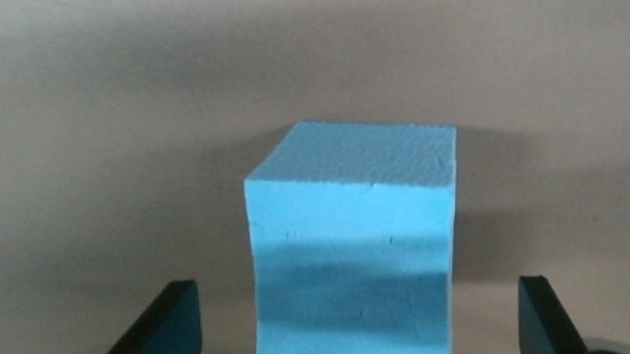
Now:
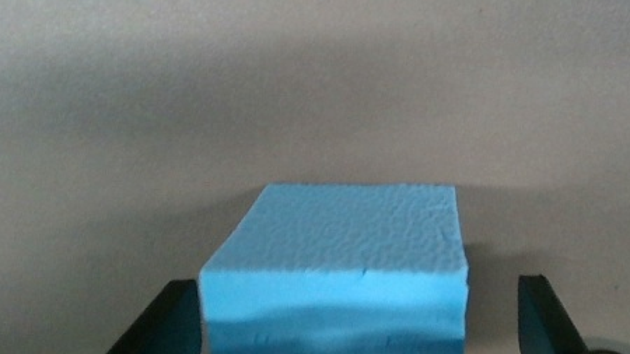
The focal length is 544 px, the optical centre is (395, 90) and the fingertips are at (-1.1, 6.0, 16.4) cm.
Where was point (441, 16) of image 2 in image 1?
out of view
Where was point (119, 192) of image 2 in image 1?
[175, 125]
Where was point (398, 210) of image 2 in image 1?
[405, 143]
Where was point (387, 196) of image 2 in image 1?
[397, 133]
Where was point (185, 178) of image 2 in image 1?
[229, 115]
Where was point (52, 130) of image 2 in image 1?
[120, 73]
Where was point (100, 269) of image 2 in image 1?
[158, 189]
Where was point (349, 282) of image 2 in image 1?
[360, 191]
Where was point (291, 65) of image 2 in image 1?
[319, 21]
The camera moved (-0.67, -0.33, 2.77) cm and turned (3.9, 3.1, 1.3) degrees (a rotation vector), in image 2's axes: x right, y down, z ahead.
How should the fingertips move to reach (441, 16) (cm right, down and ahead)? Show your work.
Match in image 1: out of view, so can't triangulate
Depth by eye ≈ 15.9 cm
Right of the camera = (x - centre x) · depth / focal length = (441 - 395) · 15.9 / 544 = 1.3 cm
Down from the camera = (y - centre y) · depth / focal length = (16 - 90) · 15.9 / 544 = -2.2 cm
From the fingertips = (right, down, depth) - fingertips = (1.3, -2.2, 15.9) - (-1.1, 6.0, 16.4) = (2.4, -8.2, -0.5) cm
Would the fingertips close on that exact spot? no
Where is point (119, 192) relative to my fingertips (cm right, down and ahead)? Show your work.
Match in image 1: (175, 125)
Lens distortion: small
With the camera's turn undone = (175, 125) rotated by (-3.9, -3.1, -1.3) degrees = (140, 169)
Shift in y = 169 - 192 = -23 px
Pixels from centre = 169 - 90 = 79 px
Depth = (focal length · move down - pixels from centre · move ahead) / shift = (544 · (-0.33) - 79 · 2.77) / (-23) = (-179.52 - 218.83) / (-23) = -398.35 / (-23) = 17.3 cm
Right of the camera = (x - centre x) · depth / focal length = (119 - 395) · 17.3 / 544 = -8.8 cm
Down from the camera = (y - centre y) · depth / focal length = (192 - 90) · 17.3 / 544 = 3.2 cm
From the fingertips = (right, down, depth) - fingertips = (-8.8, 3.2, 17.3) - (-1.1, 6.0, 16.4) = (-7.7, -2.8, 0.9) cm
Would the fingertips close on that exact spot? no
